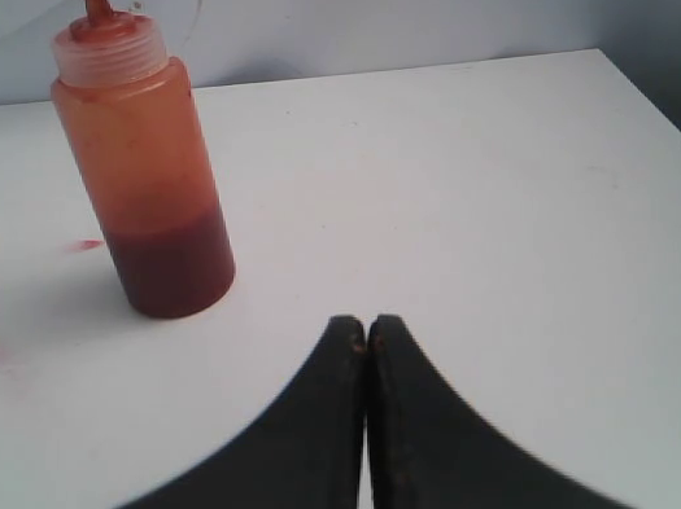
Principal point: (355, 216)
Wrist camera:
- Write the position of the bottle relative to the camera as x, y, z, in inches, using the axes x forward, y left, z up.
= (12.5, 4.6, 2.3)
- Tell me the x, y, z offset in inches from the gripper's fingertips to the red sauce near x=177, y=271, along camera axes x forward, y left, z up.
= (10.3, 4.3, 0.0)
